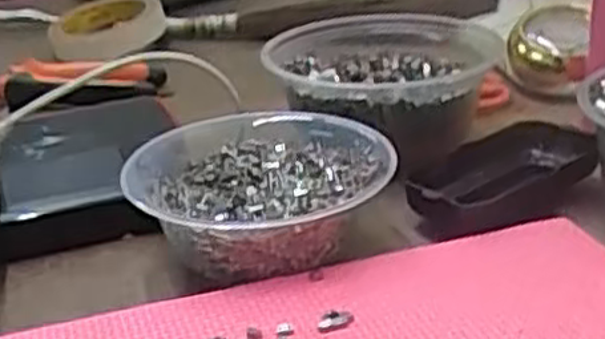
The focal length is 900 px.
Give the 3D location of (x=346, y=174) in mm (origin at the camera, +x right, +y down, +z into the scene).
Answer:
(20, 2, 408)

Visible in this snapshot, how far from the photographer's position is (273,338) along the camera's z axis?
345 mm

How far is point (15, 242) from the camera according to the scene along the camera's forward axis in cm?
44.5

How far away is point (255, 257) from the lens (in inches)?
15.21

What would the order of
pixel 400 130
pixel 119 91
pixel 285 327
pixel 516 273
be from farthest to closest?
pixel 119 91 > pixel 400 130 > pixel 516 273 > pixel 285 327

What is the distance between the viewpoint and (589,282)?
1.231 ft

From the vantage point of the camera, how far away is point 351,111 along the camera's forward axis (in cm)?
48.7

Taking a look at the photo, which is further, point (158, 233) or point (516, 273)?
point (158, 233)

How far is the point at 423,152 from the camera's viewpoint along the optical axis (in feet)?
1.69

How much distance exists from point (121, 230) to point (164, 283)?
51 millimetres

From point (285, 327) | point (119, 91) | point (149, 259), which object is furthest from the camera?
point (119, 91)

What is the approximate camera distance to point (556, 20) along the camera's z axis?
0.68m

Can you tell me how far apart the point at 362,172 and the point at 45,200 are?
0.17 metres

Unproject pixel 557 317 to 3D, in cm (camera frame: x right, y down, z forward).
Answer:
(9.8, 5.7, 35.1)

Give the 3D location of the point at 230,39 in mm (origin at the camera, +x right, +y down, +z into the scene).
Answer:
(-65, -117, 812)

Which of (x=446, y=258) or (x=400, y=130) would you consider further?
(x=400, y=130)

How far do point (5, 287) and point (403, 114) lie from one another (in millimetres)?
224

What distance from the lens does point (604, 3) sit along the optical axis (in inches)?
19.67

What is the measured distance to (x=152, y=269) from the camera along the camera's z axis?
0.44 m

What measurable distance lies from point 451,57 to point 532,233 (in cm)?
18.1

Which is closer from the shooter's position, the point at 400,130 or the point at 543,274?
the point at 543,274

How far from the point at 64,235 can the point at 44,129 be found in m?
0.14
